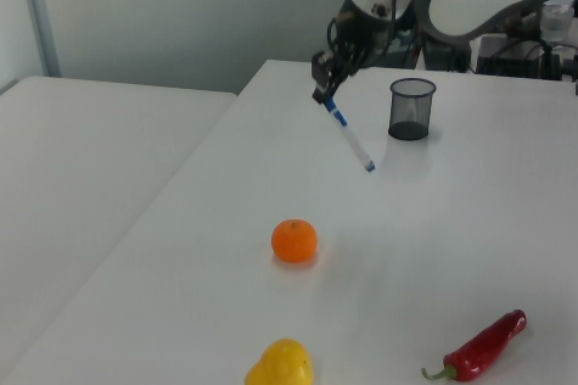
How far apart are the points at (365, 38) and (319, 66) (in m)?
0.075
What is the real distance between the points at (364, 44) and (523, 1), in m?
0.244
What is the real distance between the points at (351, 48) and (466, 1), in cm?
23.7
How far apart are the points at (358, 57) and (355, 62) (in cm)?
1.3
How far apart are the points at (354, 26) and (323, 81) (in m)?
0.097
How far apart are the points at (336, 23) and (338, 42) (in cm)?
2.6
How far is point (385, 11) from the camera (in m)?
0.999
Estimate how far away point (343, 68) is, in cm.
110.4
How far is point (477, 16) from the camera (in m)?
0.872
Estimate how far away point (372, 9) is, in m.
0.999
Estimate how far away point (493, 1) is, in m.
0.860
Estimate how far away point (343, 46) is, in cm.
106.4
